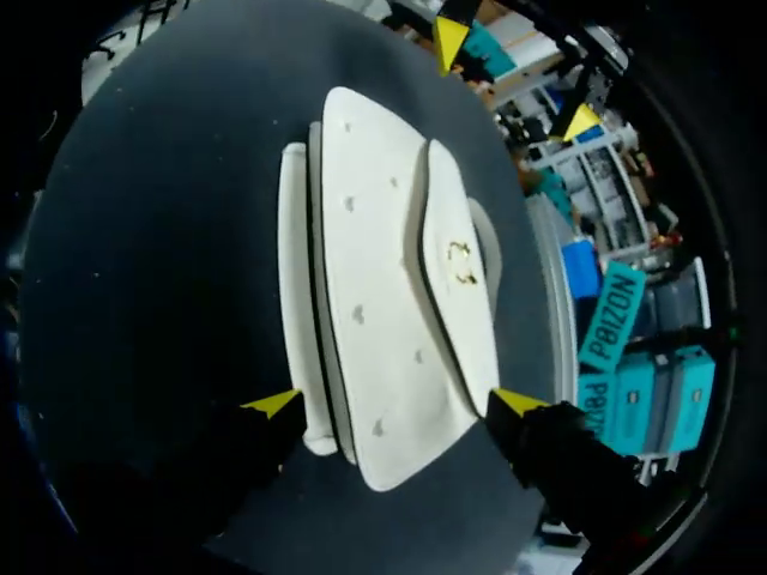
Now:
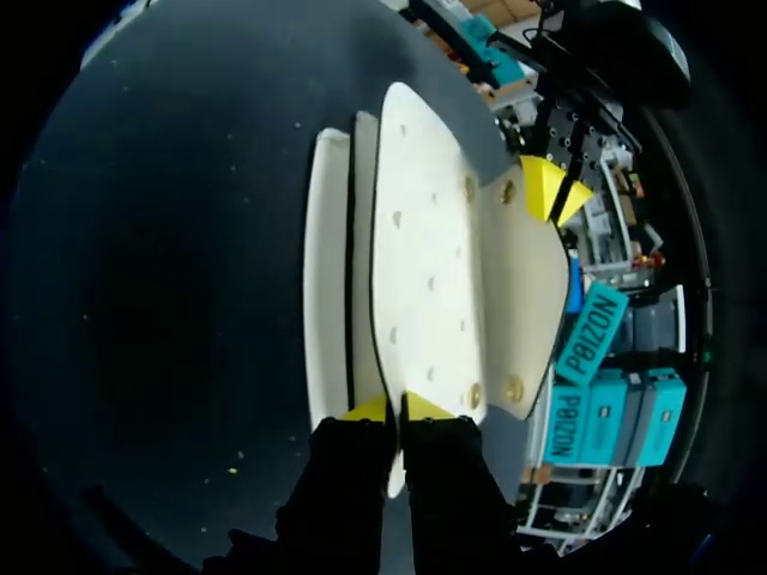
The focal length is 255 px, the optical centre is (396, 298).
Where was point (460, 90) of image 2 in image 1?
[445, 83]
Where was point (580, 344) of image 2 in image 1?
[602, 328]
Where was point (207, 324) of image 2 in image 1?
[195, 276]
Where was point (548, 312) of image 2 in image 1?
moved
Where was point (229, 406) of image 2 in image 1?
[208, 350]
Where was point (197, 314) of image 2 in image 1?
[187, 268]
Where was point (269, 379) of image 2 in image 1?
[246, 327]
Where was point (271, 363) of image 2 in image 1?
[248, 312]
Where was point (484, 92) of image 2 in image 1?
[483, 91]
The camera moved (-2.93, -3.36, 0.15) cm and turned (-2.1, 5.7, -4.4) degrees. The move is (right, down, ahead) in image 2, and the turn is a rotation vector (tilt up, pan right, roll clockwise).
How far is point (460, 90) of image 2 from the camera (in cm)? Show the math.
Match in image 1: (445, 83)
Lens distortion: too large to triangulate
Depth ≈ 36.2 cm
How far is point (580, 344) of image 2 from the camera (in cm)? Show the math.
Match in image 1: (602, 328)
Lens distortion: too large to triangulate
Depth ≈ 68.3 cm
